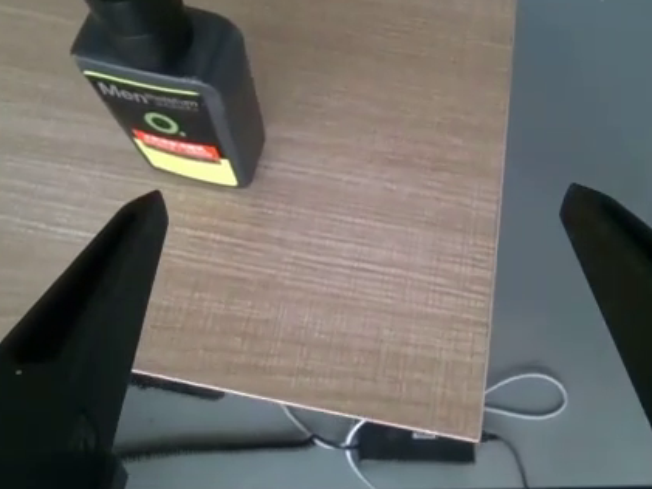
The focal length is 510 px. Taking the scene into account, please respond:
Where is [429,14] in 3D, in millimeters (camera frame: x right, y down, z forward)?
(70, -155, 336)

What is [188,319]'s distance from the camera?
0.27 metres

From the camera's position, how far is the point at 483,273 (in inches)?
10.99

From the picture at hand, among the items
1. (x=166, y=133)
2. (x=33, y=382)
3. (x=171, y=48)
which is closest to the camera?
(x=33, y=382)

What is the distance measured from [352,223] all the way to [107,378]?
0.692 ft

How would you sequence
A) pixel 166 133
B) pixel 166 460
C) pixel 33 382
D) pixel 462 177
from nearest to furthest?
pixel 33 382, pixel 166 133, pixel 462 177, pixel 166 460

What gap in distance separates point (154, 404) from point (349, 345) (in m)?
0.80

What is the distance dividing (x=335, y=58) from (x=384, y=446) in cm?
80.0

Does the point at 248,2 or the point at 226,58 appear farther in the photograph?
the point at 248,2

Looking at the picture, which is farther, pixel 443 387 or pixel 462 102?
pixel 462 102

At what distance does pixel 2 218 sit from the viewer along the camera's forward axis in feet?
0.94

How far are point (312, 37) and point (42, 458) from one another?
31.2cm

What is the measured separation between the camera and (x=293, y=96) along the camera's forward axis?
31.4cm

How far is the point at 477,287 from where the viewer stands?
277mm

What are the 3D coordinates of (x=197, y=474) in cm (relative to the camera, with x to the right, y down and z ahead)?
(-23.4, 41.9, 93.1)

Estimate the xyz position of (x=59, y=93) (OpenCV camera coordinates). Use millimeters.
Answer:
(-167, -95, 312)

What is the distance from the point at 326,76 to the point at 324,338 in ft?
0.54

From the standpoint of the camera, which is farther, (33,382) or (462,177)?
(462,177)

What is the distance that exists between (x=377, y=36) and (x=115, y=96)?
18.4cm

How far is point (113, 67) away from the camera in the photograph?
0.20 metres

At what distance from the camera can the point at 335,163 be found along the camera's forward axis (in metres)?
0.30

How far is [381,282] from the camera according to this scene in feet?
0.91

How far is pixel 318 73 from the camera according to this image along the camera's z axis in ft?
1.05
